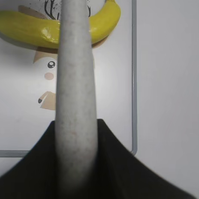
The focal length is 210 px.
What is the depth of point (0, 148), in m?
0.278
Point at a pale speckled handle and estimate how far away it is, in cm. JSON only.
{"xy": [75, 98], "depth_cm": 8.9}
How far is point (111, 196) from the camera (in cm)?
7.0
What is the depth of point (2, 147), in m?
0.279
